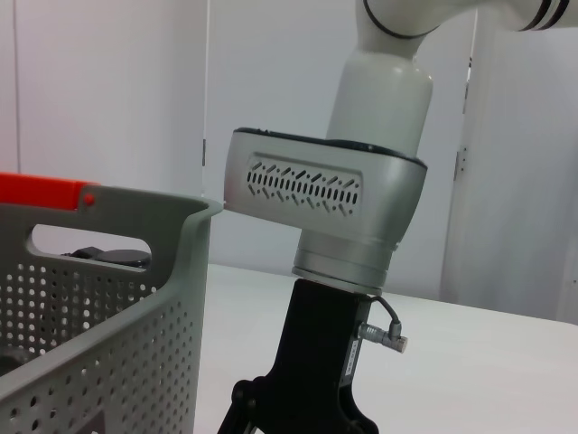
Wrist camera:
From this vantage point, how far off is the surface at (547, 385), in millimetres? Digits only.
566
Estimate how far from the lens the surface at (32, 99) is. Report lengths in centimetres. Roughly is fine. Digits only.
54
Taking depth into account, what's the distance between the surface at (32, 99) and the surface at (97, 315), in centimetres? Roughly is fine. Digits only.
24
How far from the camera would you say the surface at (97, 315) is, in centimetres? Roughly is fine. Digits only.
44
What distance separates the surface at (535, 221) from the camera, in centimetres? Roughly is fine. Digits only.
83
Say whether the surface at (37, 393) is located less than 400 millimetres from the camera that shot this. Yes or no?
yes
